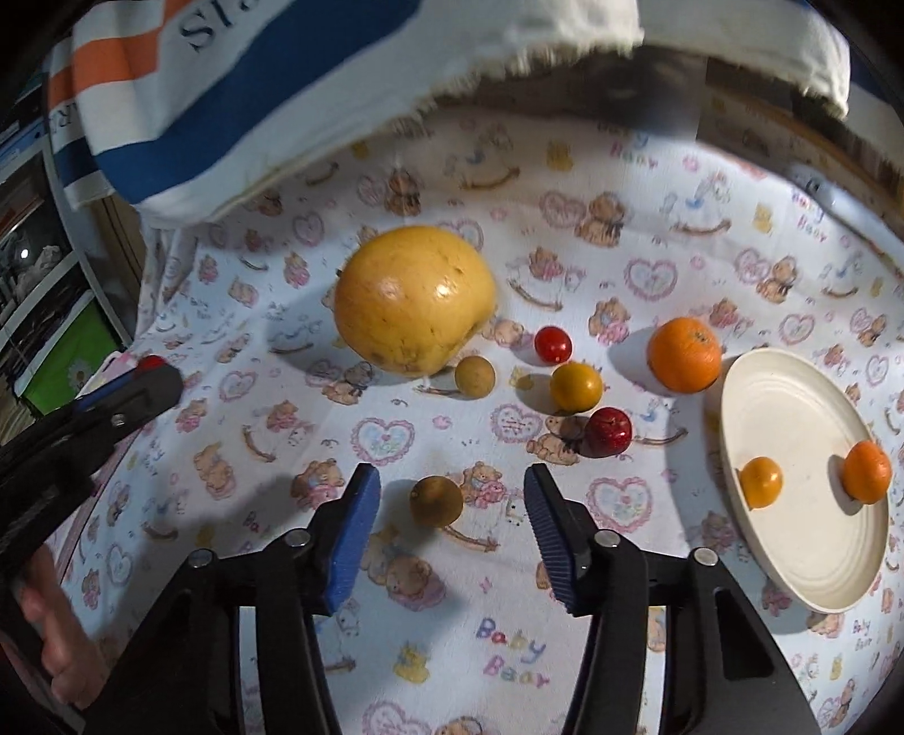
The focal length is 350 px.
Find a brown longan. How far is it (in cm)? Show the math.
Location: (435, 501)
Endpoints: (409, 502), (464, 502)
Apparent span = 464 − 409 = 55 px
True span ≈ 2.4 cm
Depth = focal length × true span / apparent span = 350 × 2.4 / 55 = 15.3 cm
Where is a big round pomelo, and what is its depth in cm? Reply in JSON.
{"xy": [416, 300], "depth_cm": 15.8}
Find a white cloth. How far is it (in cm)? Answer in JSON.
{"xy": [452, 577], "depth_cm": 13.5}
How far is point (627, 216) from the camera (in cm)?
16.7
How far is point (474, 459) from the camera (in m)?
0.18
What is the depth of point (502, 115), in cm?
15.6
